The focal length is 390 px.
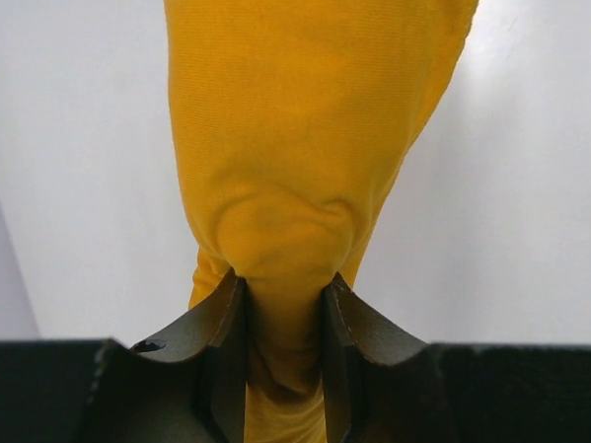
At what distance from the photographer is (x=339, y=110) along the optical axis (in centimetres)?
9.6

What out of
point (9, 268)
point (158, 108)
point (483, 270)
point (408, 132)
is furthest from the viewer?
point (9, 268)

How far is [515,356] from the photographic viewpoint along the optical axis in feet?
0.11

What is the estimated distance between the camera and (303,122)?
0.10m

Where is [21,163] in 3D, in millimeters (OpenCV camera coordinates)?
(-345, -73, 479)

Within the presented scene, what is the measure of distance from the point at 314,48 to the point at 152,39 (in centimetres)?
32.1

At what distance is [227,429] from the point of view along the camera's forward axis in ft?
0.25

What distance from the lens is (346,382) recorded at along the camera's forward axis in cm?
6.6

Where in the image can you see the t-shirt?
(299, 112)

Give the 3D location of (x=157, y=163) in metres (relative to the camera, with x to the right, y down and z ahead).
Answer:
(-0.139, -0.059, 0.389)

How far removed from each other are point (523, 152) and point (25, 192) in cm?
55.2

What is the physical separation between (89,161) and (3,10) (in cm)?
18.8

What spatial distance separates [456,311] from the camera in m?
0.30

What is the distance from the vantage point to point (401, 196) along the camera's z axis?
0.985 ft

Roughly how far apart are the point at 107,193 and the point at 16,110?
162 mm

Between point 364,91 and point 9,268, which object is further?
point 9,268

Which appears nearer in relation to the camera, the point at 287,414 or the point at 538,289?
the point at 287,414

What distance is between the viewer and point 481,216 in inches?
11.04
